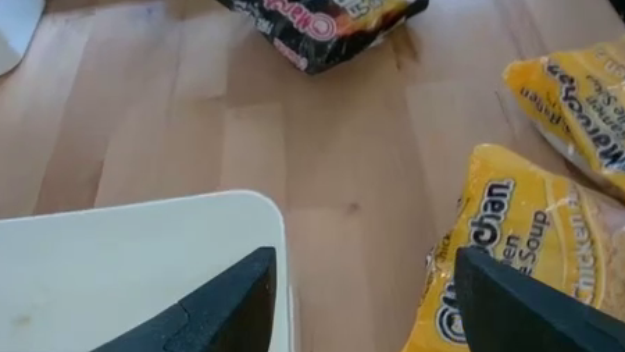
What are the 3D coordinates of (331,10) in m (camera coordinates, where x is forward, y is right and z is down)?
(0.351, 0.015, -0.128)

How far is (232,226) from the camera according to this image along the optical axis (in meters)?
0.24

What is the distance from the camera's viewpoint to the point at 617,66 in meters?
0.27

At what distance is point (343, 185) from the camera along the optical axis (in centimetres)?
30.7

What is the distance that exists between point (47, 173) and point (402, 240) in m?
0.27

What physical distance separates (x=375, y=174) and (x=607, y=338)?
0.25 meters

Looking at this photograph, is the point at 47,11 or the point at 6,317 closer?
the point at 6,317

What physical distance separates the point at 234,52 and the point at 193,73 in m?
0.04

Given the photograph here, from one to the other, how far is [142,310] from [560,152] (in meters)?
0.28

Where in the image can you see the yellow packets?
(527,265)

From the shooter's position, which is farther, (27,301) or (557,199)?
(27,301)

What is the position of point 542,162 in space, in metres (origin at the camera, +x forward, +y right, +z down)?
(0.297, 0.154, -0.009)

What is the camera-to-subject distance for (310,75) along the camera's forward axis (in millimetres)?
370

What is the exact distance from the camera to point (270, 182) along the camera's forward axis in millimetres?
317

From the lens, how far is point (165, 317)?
6.9 centimetres

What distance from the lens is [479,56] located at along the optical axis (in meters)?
0.36

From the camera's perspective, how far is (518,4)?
0.39m

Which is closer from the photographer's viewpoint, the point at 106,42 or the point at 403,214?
the point at 403,214
